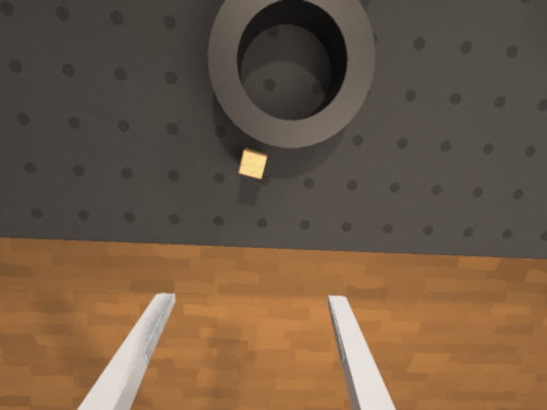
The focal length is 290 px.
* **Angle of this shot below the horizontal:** 75 deg
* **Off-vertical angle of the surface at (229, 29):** 90 deg
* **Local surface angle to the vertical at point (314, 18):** 0 deg
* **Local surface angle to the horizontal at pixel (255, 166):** 0 deg
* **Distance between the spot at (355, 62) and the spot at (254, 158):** 3.8 inches
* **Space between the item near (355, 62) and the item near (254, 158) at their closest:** 0.3 inches
